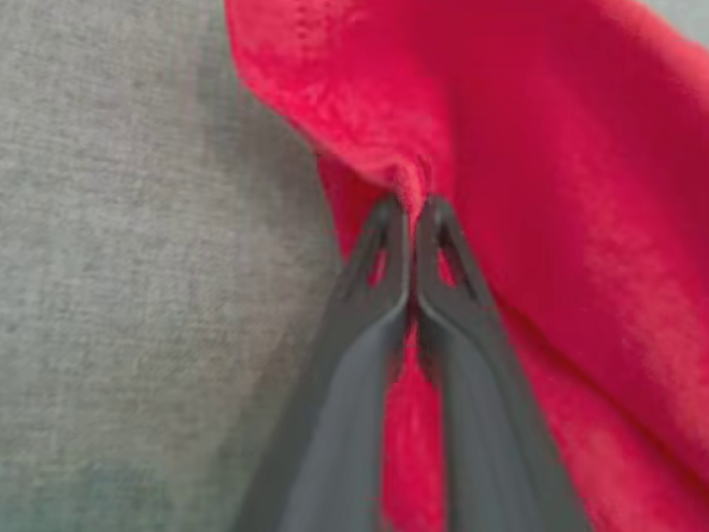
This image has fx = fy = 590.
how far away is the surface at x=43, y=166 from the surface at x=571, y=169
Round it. 10 cm
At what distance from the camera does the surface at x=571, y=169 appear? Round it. 11 cm
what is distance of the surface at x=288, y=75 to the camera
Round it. 12 cm
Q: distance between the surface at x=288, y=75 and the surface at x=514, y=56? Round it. 5 cm
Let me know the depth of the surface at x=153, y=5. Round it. 13 cm
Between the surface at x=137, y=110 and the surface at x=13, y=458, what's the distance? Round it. 6 cm
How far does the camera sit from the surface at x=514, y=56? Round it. 11 cm
